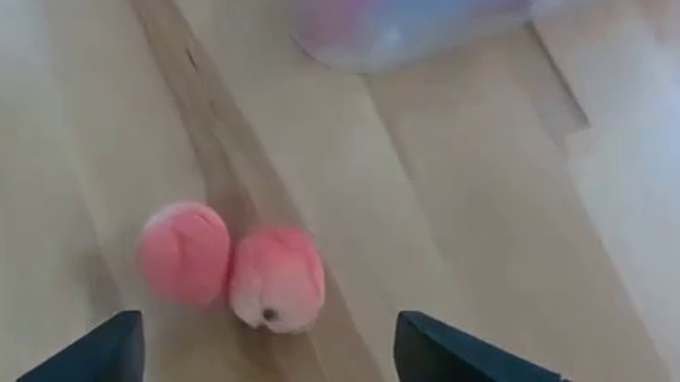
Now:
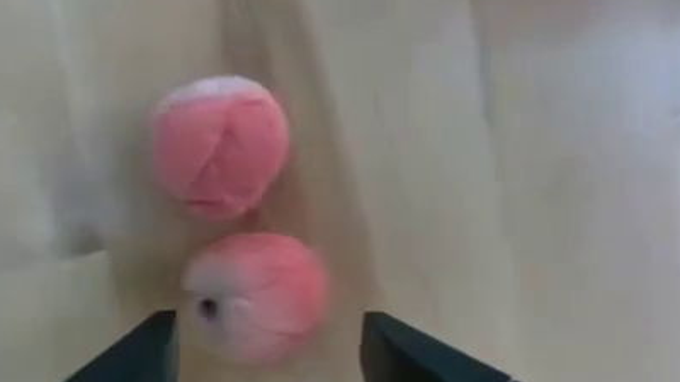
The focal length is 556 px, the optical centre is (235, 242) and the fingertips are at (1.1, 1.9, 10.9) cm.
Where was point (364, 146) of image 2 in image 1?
[313, 205]
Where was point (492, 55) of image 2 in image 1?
[396, 125]
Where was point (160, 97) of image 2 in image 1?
[146, 221]
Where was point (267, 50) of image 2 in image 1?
[227, 155]
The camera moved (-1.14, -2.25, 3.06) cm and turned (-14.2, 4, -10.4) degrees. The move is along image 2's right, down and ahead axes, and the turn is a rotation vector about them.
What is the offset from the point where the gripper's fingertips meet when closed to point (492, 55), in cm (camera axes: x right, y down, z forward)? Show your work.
In image 1: (396, 125)
Lens distortion: small
Without the rotation = (396, 125) rotated by (14.2, -4, 10.4) degrees = (398, 5)
Disparity in x = 398 − 492 = -94 px
Pixels from centre = 398 − 235 = 163 px
Depth = (focal length × move right − pixels from centre × move ahead) ÷ disparity = (556 × (-1.14) − 163 × 3.06) ÷ (-94) = (-633.84 − 498.78) ÷ (-94) = -1132.62 ÷ (-94) = 12.0 cm
Right of the camera = (x − centre x) × depth ÷ focal length = (492 − 235) × 12.0 ÷ 556 = 5.5 cm
Down from the camera = (y − centre y) × depth ÷ focal length = (55 − 242) × 12.0 ÷ 556 = -4.0 cm
From the fingertips = (right, down, depth) − fingertips = (5.5, -4.0, 12.0) − (1.1, 1.9, 10.9) = (4.4, -5.9, 1.1) cm
Between the fingers? no
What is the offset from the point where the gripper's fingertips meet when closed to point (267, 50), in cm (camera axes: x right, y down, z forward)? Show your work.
In image 1: (227, 155)
Lens distortion: small
Without the rotation = (227, 155) rotated by (14.2, -4, 10.4) degrees = (216, 2)
Disparity in x = 216 − 267 = -51 px
Pixels from centre = 216 − 235 = -19 px
Depth = (focal length × move right − pixels from centre × move ahead) ÷ disparity = (556 × (-1.14) − (-19) × 3.06) ÷ (-51) = (-633.84 − (-58.14)) ÷ (-51) = -575.7 ÷ (-51) = 11.3 cm
Right of the camera = (x − centre x) × depth ÷ focal length = (267 − 235) × 11.3 ÷ 556 = 0.7 cm
Down from the camera = (y − centre y) × depth ÷ focal length = (50 − 242) × 11.3 ÷ 556 = -3.9 cm
From the fingertips = (right, down, depth) − fingertips = (0.7, -3.9, 11.3) − (1.1, 1.9, 10.9) = (-0.4, -5.8, 0.4) cm
Between the fingers? no
